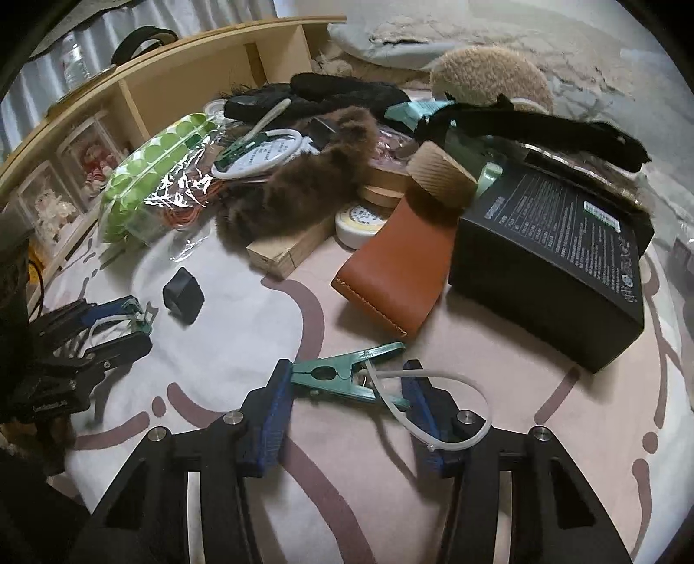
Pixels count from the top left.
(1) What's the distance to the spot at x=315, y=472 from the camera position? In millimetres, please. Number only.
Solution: 92
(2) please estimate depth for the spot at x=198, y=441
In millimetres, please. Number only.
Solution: 65
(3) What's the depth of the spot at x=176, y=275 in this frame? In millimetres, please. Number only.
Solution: 159
